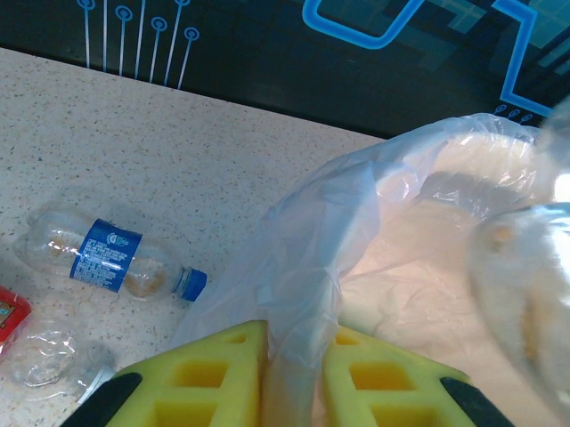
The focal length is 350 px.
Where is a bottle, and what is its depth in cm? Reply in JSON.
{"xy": [66, 242], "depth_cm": 28.8}
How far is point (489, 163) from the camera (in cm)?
16.2
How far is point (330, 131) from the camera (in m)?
0.57
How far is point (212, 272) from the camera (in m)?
0.38
